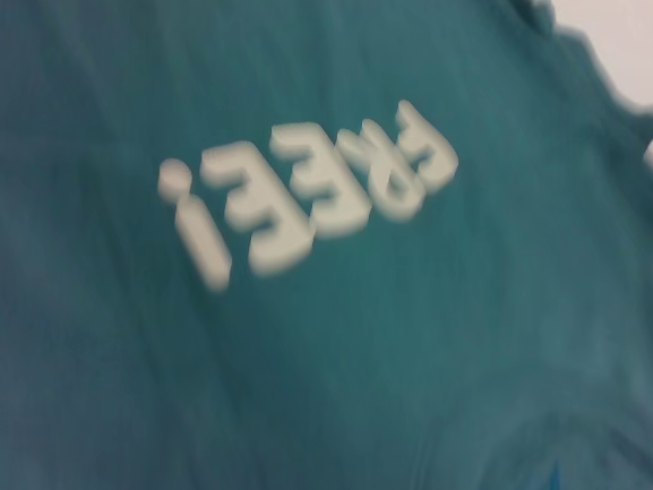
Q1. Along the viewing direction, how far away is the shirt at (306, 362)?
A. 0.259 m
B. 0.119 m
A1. A

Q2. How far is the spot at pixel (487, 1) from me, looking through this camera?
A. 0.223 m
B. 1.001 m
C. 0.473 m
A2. C

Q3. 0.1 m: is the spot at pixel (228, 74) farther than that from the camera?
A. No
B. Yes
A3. B

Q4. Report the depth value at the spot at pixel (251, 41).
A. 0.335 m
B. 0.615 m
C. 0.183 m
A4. A

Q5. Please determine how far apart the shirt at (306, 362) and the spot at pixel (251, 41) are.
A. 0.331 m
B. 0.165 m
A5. B

